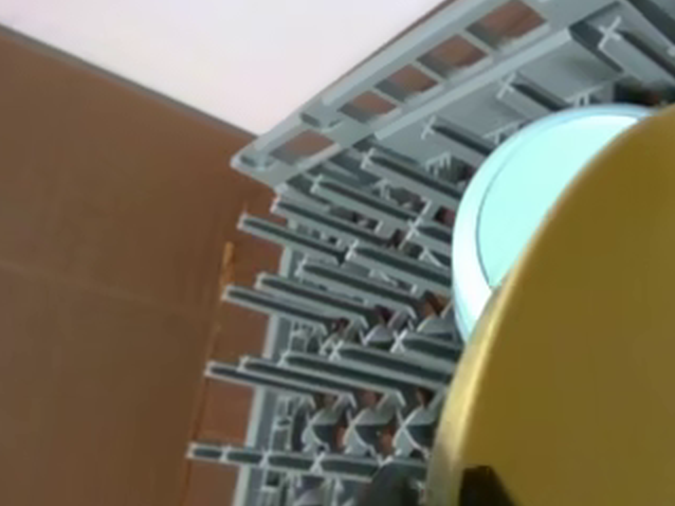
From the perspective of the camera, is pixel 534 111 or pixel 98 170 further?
pixel 98 170

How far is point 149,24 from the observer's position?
65.9cm

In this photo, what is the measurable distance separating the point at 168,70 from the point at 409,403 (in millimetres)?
473

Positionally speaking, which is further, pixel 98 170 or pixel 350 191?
pixel 98 170

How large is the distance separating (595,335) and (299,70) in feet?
1.955

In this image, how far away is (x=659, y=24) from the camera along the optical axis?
0.300 meters

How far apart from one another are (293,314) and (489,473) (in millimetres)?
424

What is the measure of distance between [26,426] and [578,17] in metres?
0.566

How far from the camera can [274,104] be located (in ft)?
2.459

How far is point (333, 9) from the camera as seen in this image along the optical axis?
58.3cm

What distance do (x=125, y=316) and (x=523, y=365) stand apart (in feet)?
2.076

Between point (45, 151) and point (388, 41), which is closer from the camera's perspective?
point (388, 41)

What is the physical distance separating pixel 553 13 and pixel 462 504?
0.921 ft

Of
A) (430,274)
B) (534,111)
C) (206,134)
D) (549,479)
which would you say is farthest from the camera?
(206,134)

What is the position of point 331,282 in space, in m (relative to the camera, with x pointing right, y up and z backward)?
(-0.003, -0.020, -0.466)

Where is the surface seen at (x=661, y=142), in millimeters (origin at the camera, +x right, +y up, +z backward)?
(65, 22, -132)

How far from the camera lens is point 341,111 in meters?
0.437

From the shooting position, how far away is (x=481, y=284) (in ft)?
0.726

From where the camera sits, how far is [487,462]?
10.8cm

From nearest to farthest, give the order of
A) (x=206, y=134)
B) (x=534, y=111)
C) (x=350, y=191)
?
(x=534, y=111), (x=350, y=191), (x=206, y=134)

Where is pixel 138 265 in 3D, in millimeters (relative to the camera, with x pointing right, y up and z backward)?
(-197, -13, -722)

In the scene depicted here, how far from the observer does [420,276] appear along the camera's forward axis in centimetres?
41.5

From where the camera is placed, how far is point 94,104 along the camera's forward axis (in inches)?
29.00
